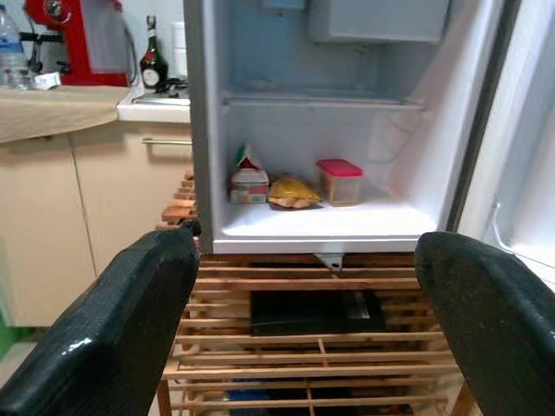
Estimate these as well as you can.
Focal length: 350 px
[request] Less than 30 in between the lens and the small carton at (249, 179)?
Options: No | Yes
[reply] Yes
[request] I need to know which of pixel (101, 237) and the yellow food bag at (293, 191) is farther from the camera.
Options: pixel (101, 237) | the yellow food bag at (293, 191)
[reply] pixel (101, 237)
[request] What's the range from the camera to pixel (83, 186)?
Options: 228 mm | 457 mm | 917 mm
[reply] 917 mm
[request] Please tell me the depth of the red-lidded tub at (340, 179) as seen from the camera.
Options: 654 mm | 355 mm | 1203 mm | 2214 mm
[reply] 654 mm
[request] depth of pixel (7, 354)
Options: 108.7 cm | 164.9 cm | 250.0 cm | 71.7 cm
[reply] 108.7 cm
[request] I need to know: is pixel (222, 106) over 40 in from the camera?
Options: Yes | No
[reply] No
